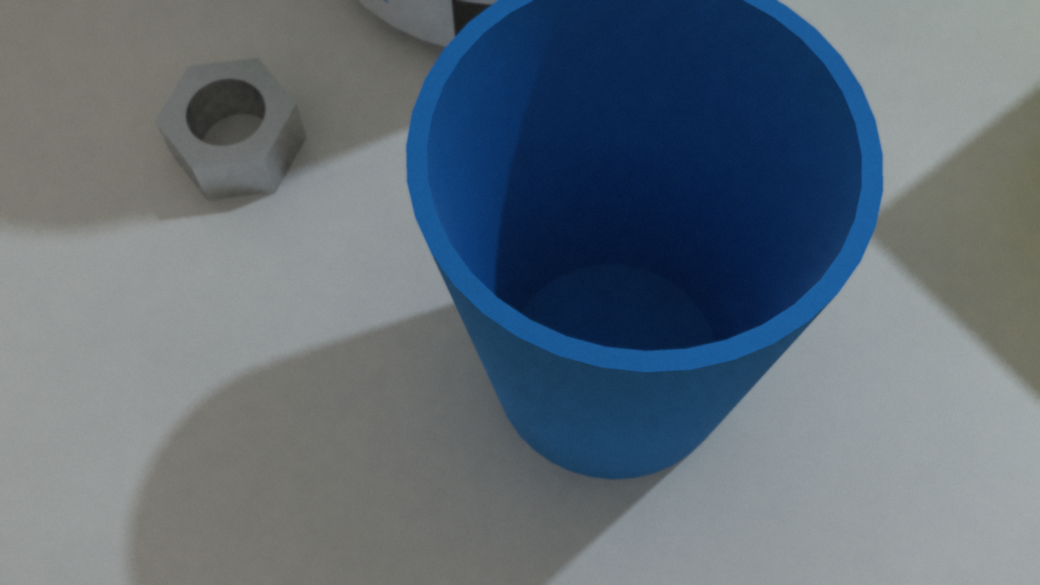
The distance between the lens and the cup at 639,210 is 244 millimetres.
The picture puts point 24,339 at a depth of 259 millimetres.
From the viewpoint of this photo, point 391,296 is 262 millimetres away.
Of point 686,27 and point 1021,390, the lower depth value goes to point 686,27.
Looking at point 631,105 and point 781,362, the one further back is point 781,362.
